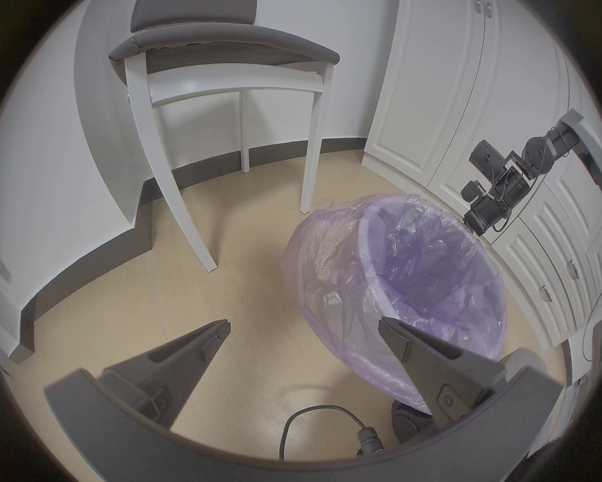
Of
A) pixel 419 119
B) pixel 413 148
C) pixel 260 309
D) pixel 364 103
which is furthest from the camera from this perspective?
pixel 364 103

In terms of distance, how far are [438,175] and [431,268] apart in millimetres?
612

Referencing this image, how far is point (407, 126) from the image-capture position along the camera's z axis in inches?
21.78

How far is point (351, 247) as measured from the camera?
0.465 feet

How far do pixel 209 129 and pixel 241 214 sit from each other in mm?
371

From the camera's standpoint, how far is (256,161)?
70.3 centimetres

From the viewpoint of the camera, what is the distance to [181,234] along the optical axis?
421 mm

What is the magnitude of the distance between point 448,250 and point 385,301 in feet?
0.631

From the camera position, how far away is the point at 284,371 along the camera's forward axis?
247 mm

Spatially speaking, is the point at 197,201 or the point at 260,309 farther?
the point at 197,201

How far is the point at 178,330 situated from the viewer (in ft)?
0.855

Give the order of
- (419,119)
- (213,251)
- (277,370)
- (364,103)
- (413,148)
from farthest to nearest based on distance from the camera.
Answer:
(364,103) > (413,148) > (419,119) > (213,251) > (277,370)

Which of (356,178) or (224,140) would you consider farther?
(356,178)

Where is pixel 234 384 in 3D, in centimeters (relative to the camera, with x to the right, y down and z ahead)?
(-11.7, 25.6, 21.9)

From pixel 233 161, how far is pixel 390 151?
76.0cm

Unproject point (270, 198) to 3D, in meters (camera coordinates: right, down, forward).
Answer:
(-0.106, -0.154, 0.564)

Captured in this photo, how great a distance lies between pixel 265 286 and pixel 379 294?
290 mm

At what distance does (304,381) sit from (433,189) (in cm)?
85.5

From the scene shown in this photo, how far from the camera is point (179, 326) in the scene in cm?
26.7

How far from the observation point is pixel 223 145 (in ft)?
1.847

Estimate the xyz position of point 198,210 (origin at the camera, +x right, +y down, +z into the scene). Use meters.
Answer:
(-0.349, -0.106, 0.493)

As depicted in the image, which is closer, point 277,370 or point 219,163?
point 277,370

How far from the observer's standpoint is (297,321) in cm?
31.2
